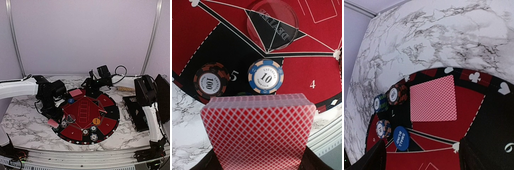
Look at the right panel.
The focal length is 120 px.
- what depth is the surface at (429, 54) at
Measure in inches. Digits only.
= 8.3
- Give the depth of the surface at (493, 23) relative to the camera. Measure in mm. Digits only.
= 143
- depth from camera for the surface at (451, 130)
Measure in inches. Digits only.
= 6.2
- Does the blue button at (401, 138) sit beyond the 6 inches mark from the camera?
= Yes.
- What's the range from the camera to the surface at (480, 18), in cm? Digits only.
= 15.7
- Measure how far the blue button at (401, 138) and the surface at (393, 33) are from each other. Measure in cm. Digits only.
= 27.3
